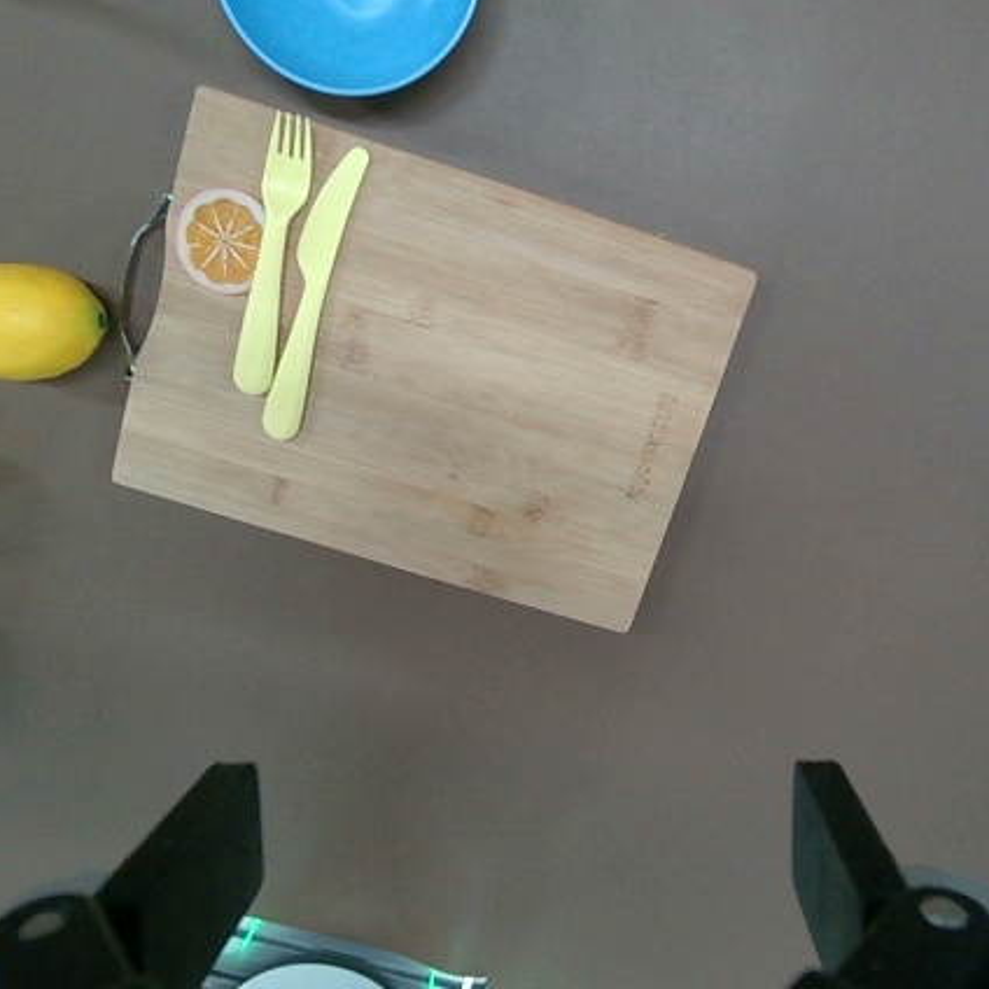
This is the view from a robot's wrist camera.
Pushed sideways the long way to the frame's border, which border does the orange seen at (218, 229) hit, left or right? right
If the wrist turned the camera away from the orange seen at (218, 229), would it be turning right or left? right
